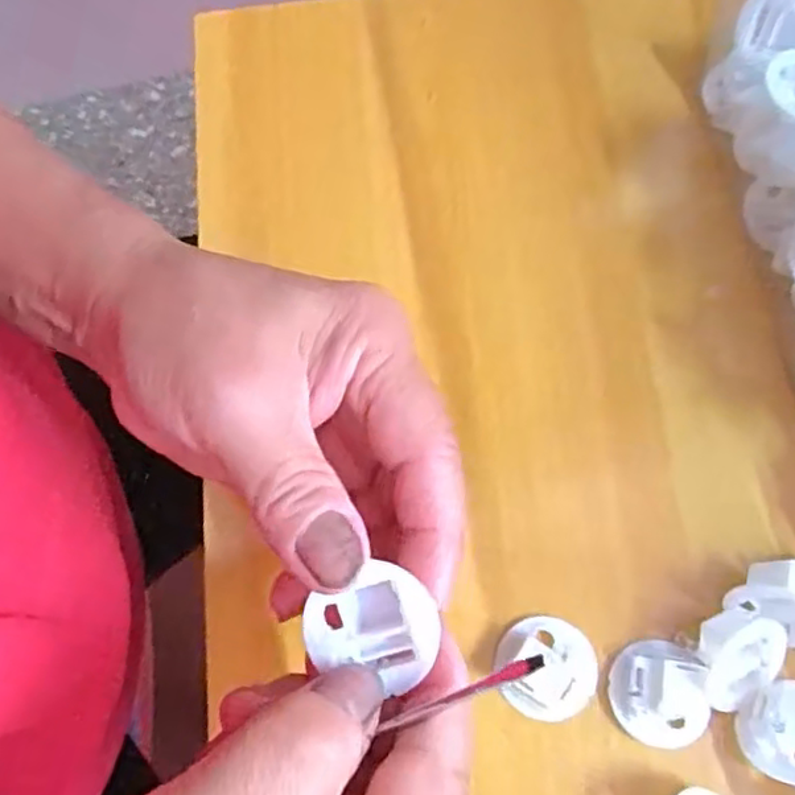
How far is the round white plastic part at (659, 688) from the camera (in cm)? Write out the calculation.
Edge pixels: (659, 639), (659, 750)
Actual size ≈ 3.6 cm
Apparent size = 750 − 639 = 111 px
Focal length ≈ 790 px
Distance from the camera = focal length × actual size ÷ apparent size = 790 × 3.6 ÷ 111 = 25.6 cm
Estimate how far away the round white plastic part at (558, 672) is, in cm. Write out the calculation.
Edge pixels: (545, 615), (545, 723)
Actual size ≈ 3.6 cm
Apparent size = 723 − 615 = 108 px
Distance from the camera = focal length × actual size ÷ apparent size = 790 × 3.6 ÷ 108 = 26.3 cm
